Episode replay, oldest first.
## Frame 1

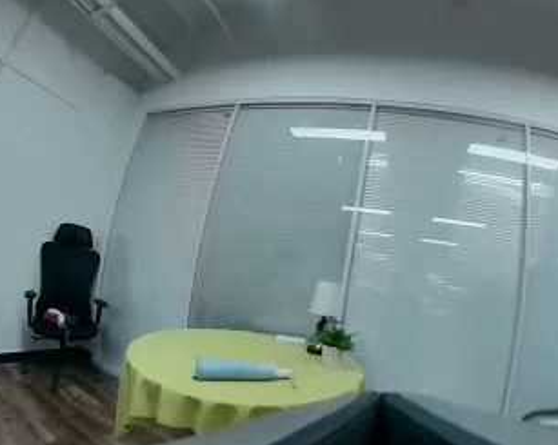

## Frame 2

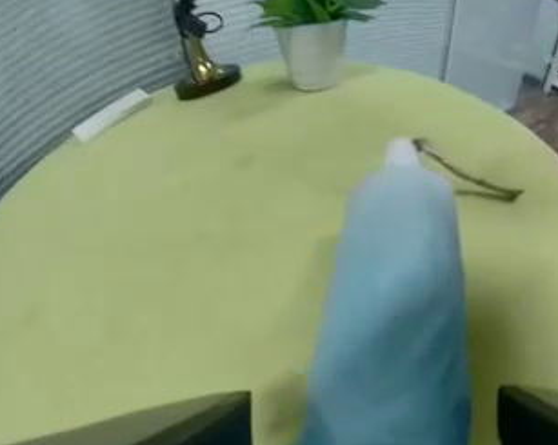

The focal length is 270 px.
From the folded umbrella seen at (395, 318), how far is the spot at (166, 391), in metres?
0.14 metres
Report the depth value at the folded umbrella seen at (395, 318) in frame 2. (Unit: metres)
0.09 metres
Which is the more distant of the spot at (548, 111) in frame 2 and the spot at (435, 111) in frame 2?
The spot at (548, 111) in frame 2
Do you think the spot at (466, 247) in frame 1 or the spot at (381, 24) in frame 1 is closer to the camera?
The spot at (466, 247) in frame 1
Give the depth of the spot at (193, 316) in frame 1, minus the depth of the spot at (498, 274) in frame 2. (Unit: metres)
1.82 metres
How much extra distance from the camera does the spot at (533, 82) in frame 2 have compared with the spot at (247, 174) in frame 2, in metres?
1.47 metres
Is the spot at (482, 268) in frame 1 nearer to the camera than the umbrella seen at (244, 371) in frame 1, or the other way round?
The umbrella seen at (244, 371) in frame 1
